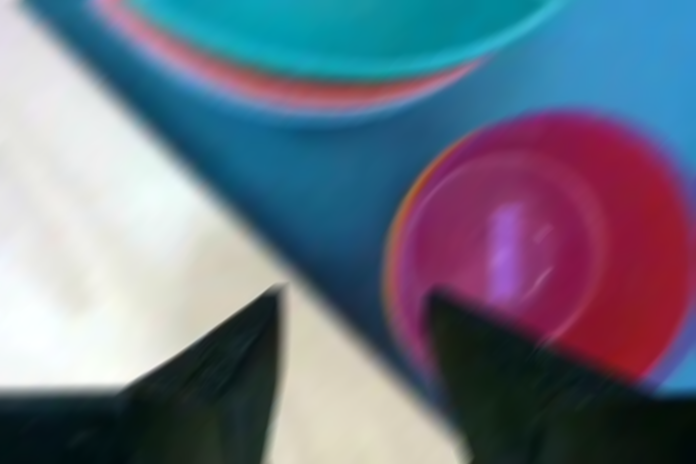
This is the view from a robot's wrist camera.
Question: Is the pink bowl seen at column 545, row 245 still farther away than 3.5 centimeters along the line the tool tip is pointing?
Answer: Yep

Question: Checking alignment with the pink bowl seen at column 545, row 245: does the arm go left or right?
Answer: right

